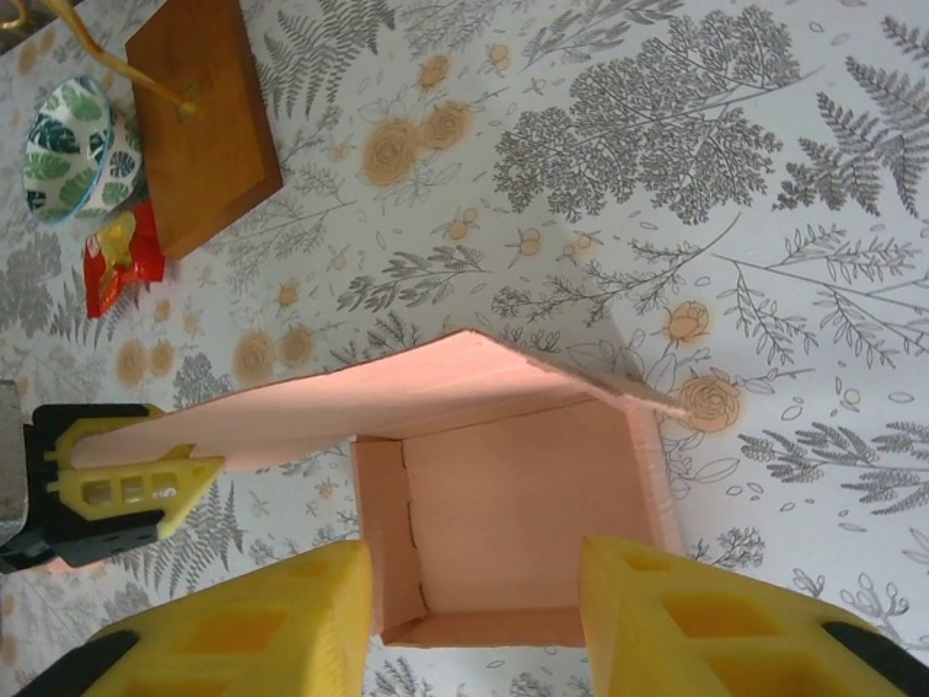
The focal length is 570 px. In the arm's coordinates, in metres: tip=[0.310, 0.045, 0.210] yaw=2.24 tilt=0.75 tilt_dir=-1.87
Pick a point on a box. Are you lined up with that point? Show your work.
Box: pixel (523, 508)
Spot straight below the gripper: (665, 480)
Gap right in the picture ≈ -0.074 m
Gap up in the picture ≈ -0.016 m
Picture right, in the arm's axes = (cos(yaw), sin(yaw)) = (cos(2.24), sin(2.24)) = (-0.620, 0.784)
Picture up, in the arm's axes = (-sin(yaw), cos(yaw)) = (-0.784, -0.620)
Move = gap right × picture right + gap up × picture up = -0.074 × (-0.620, 0.784) + (-0.016) × (-0.784, -0.620) = (0.058, -0.048) m
New position = tip + move = (0.310, 0.045) + (0.058, -0.048) = (0.368, -0.003) m
Length of the move = √(0.058² + (-0.048)²) = 0.075 m
Lined up (within 0.02 m)? 0.075 ≥ 0.02, so no
